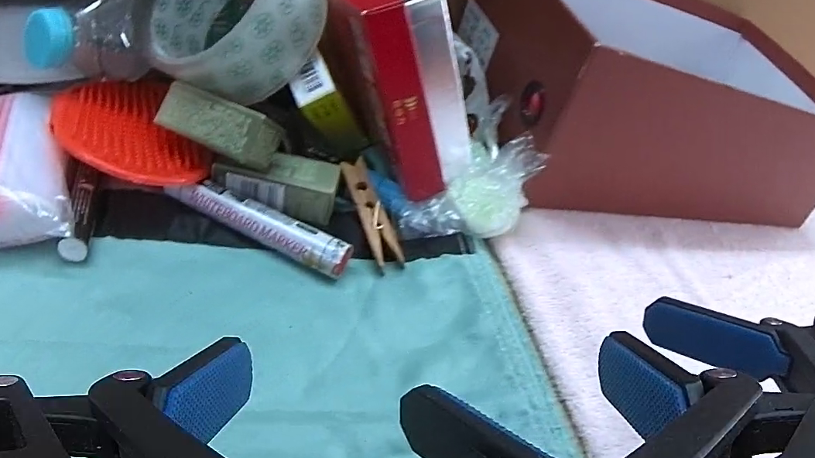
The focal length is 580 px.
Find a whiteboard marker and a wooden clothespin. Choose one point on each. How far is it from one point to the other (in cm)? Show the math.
Whiteboard marker: at (273, 222), depth ≈ 24.4 cm
Wooden clothespin: at (371, 211), depth ≈ 26.5 cm
Gap in the image plane ≈ 4.1 cm
Depth gap = 26.5 - 24.4 = 2.1 cm
Total distance = sqrt(gap in the image plane^2 + depth gap^2) = sqrt(4.1^2 + 2.1^2) = 4.6 cm
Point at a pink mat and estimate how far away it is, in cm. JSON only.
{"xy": [714, 264], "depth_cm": 32.7}
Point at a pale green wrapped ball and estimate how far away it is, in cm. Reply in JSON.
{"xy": [484, 197], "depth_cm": 28.0}
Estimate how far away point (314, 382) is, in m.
0.20
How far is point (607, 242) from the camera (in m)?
0.31
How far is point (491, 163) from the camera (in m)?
0.28
